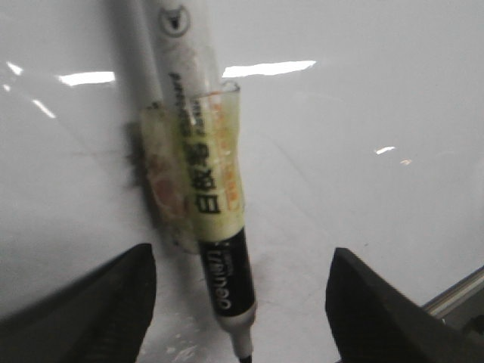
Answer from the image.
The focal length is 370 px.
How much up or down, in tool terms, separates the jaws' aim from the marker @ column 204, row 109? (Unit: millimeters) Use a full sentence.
In the gripper frame, the vertical correction needed to align with the marker @ column 204, row 109 is 53 millimeters up.

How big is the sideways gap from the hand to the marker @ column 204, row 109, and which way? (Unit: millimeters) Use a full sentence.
The sideways correction needed to align the end effector with the marker @ column 204, row 109 is 9 millimeters left.

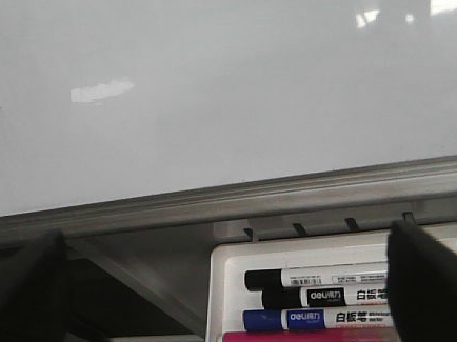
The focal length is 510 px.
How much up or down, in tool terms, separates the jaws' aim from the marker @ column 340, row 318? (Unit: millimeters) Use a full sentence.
In the gripper frame, the vertical correction needed to align with the marker @ column 340, row 318 is 195 millimeters down.

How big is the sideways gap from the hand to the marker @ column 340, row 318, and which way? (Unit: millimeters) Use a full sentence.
The sideways correction needed to align the end effector with the marker @ column 340, row 318 is 86 millimeters right.

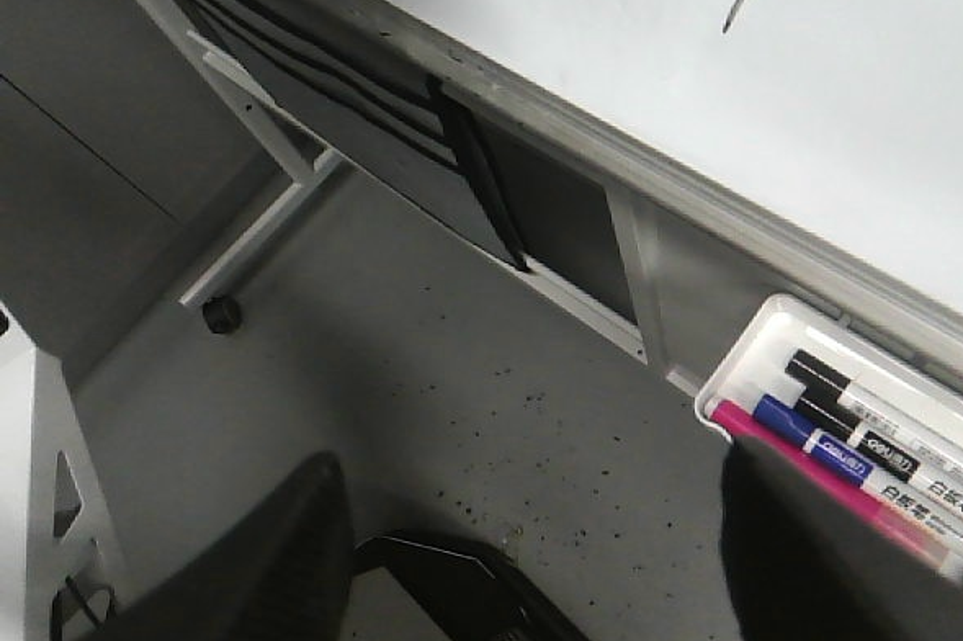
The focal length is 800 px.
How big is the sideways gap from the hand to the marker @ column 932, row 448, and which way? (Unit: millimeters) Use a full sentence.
The sideways correction needed to align the end effector with the marker @ column 932, row 448 is 204 millimeters right.

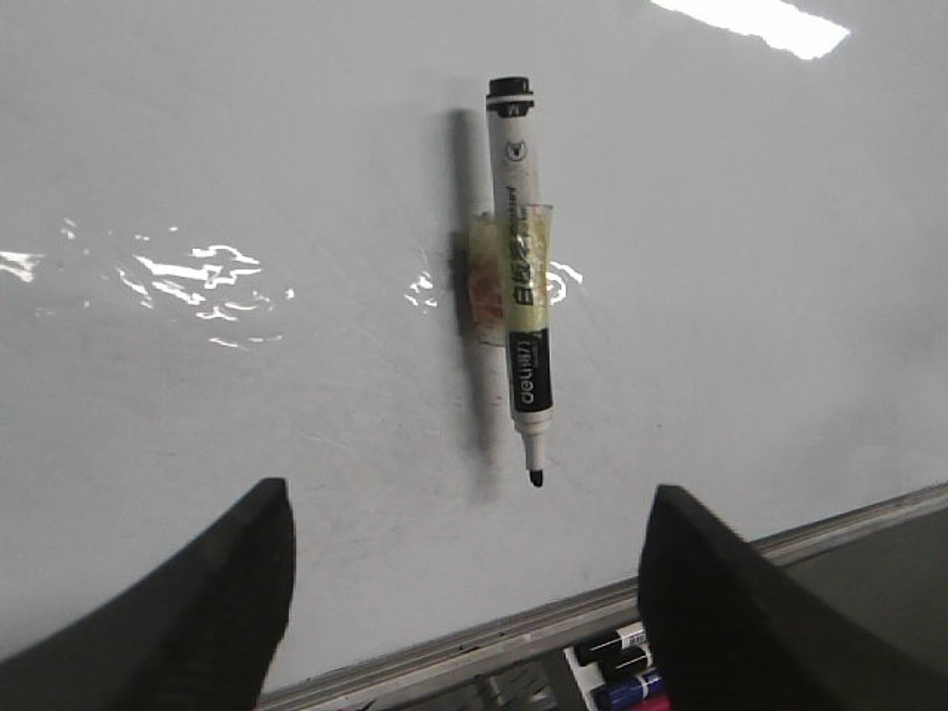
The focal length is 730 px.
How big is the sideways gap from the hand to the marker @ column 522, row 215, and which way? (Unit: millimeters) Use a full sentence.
The sideways correction needed to align the end effector with the marker @ column 522, row 215 is 17 millimeters right.

